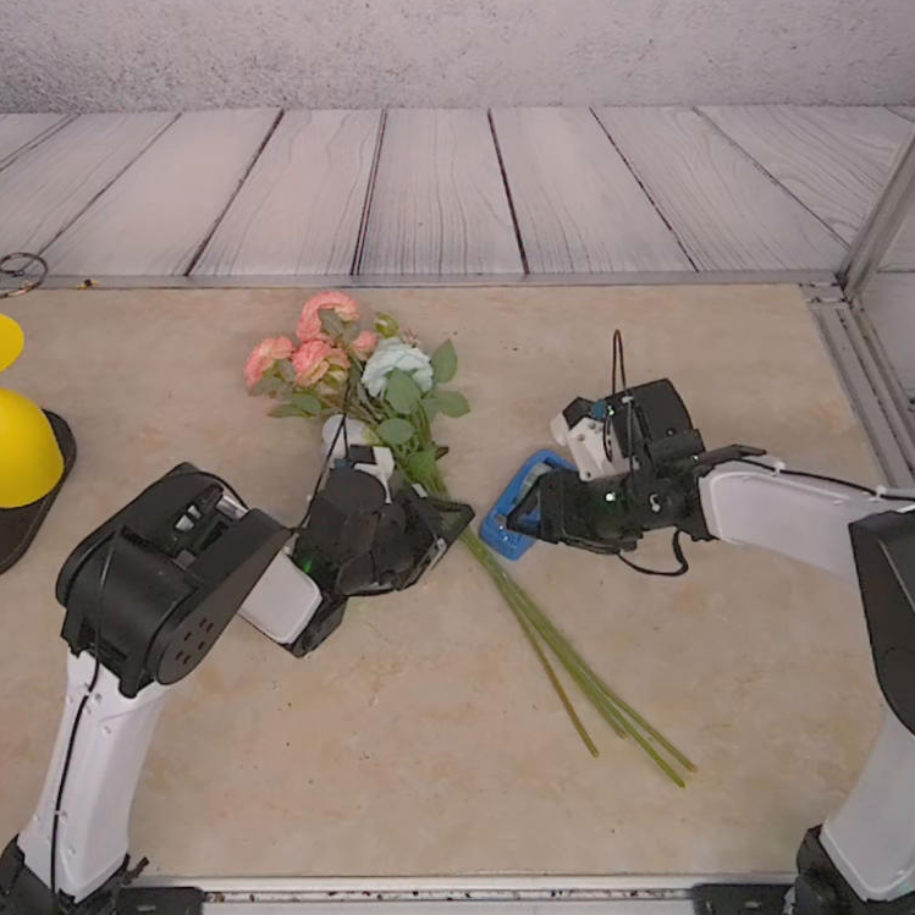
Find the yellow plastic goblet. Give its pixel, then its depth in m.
(10, 455), 0.781 m
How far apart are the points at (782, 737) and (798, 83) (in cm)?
69.9
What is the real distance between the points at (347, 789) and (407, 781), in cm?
5.4
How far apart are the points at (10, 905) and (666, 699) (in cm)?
58.4
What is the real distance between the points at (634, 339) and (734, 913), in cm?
63.6
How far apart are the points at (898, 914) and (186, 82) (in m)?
0.994
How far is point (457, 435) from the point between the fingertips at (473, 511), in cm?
11.6
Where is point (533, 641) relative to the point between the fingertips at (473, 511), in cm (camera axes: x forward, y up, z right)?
-7.7, -11.4, 5.0
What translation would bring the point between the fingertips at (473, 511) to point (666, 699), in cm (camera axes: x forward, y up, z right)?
-10.3, -16.0, 17.2
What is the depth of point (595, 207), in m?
1.190
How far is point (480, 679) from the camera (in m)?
0.891
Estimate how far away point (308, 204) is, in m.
1.185
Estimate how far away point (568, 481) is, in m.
0.871
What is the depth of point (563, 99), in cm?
107.5
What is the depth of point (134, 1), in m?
0.985
